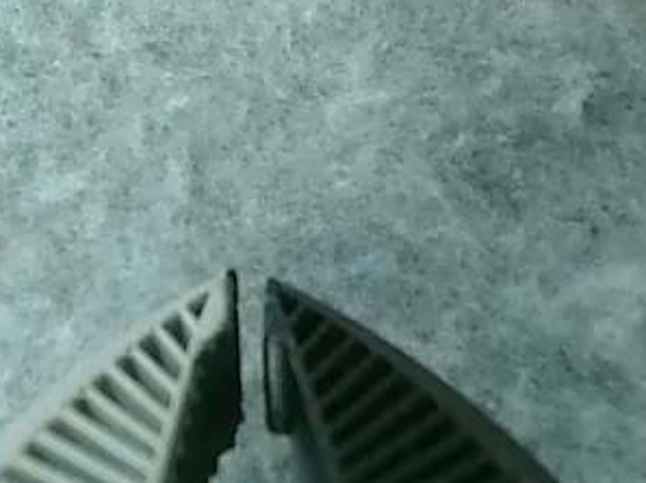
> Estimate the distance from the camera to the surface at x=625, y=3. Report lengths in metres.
0.206
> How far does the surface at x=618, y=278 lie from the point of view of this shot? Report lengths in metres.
0.191
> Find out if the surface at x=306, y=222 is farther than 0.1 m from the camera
Yes.
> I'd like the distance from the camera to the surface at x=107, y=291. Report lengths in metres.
0.190
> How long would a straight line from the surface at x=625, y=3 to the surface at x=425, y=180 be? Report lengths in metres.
0.060
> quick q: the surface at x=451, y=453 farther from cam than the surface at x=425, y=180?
No.
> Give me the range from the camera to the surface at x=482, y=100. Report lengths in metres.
0.201
